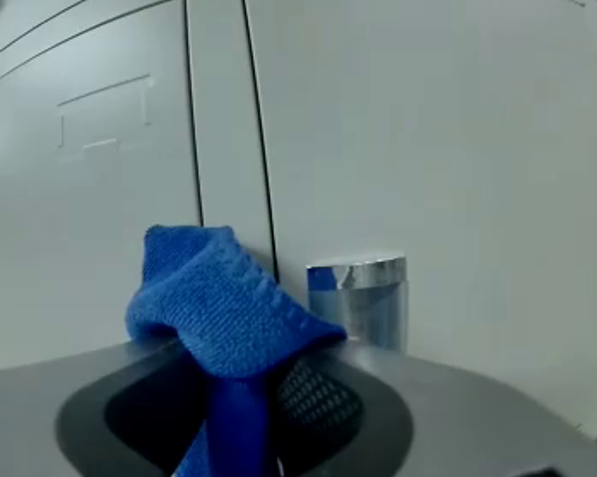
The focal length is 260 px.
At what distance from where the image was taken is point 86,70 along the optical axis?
0.315ft

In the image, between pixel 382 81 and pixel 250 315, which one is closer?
pixel 250 315

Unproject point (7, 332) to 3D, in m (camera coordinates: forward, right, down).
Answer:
(0.115, -0.210, 0.082)

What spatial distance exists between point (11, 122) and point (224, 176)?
0.546ft

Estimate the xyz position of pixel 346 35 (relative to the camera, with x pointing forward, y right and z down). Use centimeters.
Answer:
(10.3, 2.8, -9.4)

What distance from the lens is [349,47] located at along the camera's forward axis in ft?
0.342

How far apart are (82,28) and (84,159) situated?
0.091 metres

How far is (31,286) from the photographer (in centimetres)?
11.1

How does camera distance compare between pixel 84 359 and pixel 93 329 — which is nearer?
pixel 84 359

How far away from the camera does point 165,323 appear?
80mm

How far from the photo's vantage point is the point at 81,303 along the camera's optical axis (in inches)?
4.49

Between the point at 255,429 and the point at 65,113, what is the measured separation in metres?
0.187

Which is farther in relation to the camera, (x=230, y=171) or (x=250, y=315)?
(x=230, y=171)

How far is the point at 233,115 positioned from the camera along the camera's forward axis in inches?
4.15

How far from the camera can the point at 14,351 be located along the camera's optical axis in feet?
0.384

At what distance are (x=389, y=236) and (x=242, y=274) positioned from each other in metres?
0.069

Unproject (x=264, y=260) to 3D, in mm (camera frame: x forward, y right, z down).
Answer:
(114, -15, 10)

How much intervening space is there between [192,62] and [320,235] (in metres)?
0.103

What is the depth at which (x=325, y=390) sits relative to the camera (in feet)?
0.238

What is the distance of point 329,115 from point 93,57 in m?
0.138

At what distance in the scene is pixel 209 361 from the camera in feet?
0.247
